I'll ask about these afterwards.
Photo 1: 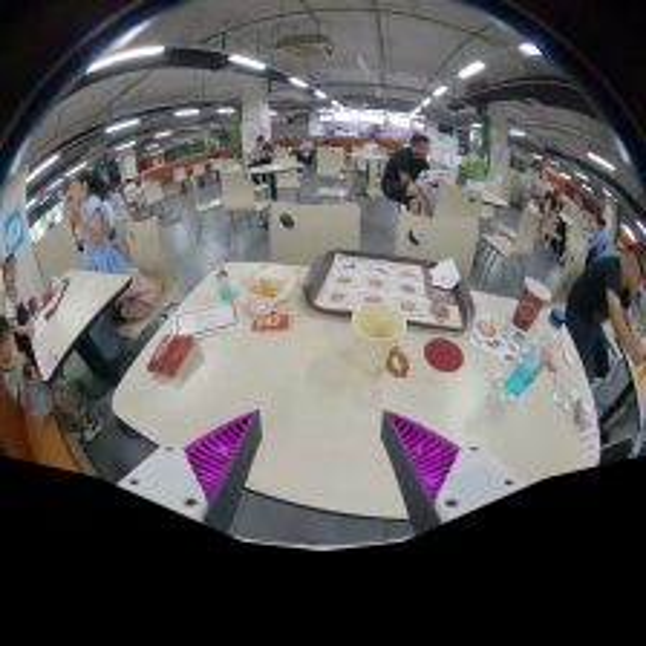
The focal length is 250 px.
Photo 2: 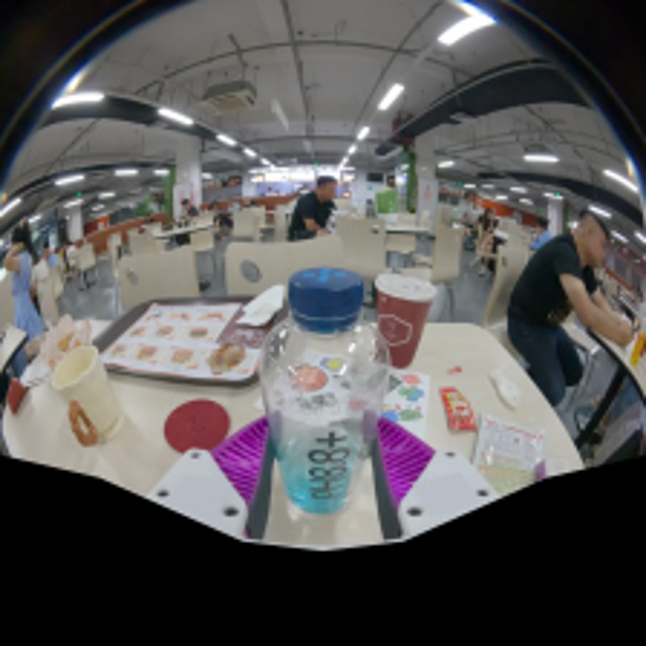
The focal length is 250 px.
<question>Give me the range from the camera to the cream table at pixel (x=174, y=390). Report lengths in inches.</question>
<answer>12.2</answer>
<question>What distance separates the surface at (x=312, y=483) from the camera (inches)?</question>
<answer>4.5</answer>
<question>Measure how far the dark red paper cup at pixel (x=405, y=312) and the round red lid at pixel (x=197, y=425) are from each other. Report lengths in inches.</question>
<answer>12.0</answer>
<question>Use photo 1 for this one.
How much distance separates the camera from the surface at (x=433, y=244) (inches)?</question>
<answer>32.2</answer>
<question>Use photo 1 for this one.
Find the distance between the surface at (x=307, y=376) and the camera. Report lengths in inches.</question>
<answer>17.8</answer>
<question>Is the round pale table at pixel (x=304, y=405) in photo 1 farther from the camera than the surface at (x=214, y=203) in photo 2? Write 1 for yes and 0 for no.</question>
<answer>0</answer>
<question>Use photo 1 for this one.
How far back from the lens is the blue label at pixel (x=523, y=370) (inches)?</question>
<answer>13.4</answer>
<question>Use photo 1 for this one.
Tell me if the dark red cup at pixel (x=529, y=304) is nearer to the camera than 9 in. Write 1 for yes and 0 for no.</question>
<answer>0</answer>
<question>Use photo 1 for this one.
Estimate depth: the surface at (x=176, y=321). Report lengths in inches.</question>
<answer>22.1</answer>
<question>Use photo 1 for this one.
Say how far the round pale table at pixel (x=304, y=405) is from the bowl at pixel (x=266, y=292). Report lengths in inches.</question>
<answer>11.3</answer>
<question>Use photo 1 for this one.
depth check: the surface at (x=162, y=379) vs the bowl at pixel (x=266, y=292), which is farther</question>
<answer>bowl at pixel (x=266, y=292)</answer>
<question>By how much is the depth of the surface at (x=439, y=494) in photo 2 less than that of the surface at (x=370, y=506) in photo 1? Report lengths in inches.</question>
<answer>8.4</answer>
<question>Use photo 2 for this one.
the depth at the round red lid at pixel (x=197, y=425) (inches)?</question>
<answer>10.3</answer>
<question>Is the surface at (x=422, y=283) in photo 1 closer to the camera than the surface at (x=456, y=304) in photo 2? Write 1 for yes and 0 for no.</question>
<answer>1</answer>
